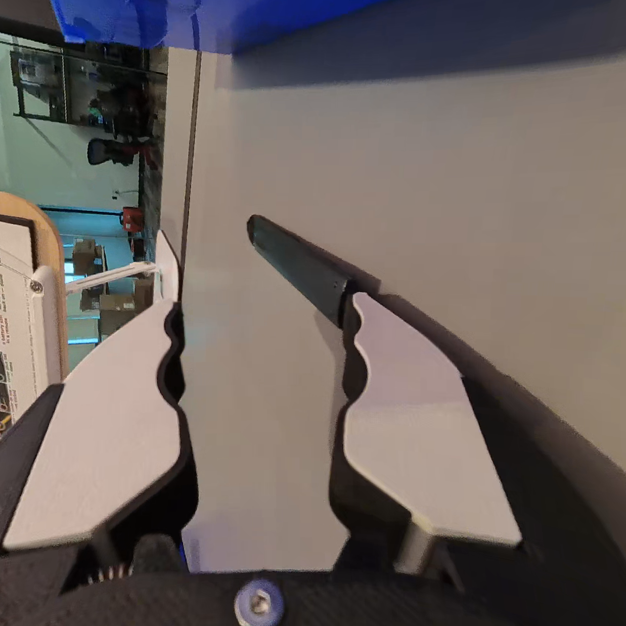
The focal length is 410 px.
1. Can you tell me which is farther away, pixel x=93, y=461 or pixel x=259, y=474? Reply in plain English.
Comparing pixel x=93, y=461 with pixel x=259, y=474, the object at greater depth is pixel x=259, y=474.
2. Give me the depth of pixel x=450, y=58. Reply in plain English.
Pixel x=450, y=58 is at a depth of 4.7 in.
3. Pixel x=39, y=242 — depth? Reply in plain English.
From where the picture was taken, pixel x=39, y=242 is about 14.0 in away.
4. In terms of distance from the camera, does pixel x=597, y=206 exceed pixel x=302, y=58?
nope
